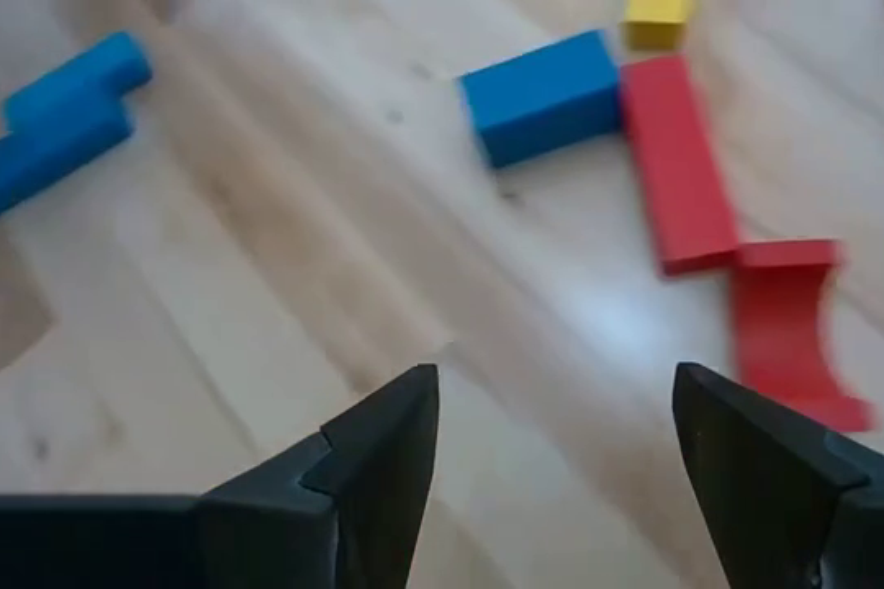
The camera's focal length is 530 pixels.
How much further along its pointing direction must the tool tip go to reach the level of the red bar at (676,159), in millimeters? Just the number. 112
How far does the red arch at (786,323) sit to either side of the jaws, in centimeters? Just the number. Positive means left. -8.4
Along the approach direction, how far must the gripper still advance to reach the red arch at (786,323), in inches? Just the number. 2.7
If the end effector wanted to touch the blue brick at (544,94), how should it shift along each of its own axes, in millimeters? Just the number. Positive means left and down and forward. [-5, -58, 124]
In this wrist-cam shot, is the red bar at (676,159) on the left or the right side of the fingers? right
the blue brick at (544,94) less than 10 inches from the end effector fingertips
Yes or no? yes
